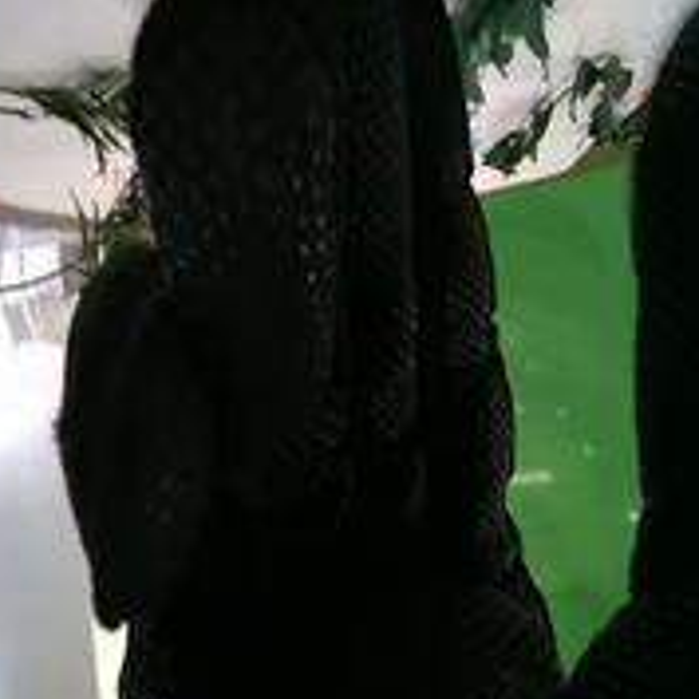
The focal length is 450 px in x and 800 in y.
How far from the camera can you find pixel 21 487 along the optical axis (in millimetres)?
2588

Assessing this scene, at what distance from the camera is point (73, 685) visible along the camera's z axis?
2.608m

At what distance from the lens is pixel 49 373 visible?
2.538m

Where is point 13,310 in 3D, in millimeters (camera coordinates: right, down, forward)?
(-1917, -128, 2481)

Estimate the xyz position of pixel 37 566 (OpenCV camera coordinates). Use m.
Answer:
(-1.855, 0.726, 2.600)

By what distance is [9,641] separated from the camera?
8.668 feet

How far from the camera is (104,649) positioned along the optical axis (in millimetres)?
2639

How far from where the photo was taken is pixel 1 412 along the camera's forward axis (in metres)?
2.577

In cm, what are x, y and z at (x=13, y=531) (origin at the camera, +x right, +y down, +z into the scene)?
(-200.6, 61.0, 260.7)

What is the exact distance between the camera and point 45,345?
2531 millimetres

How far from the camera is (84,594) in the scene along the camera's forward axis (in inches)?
101.46

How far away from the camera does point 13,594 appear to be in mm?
2625
